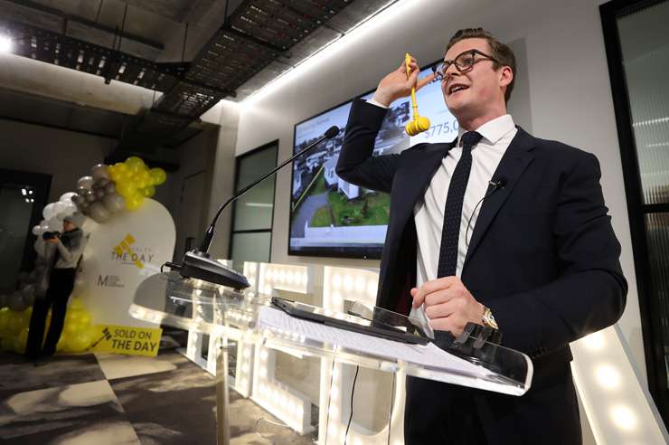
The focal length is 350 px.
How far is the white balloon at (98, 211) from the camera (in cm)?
421.5
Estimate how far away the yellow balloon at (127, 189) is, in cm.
441.0
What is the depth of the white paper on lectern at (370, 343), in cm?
48.6
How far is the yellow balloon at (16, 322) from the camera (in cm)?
411.7
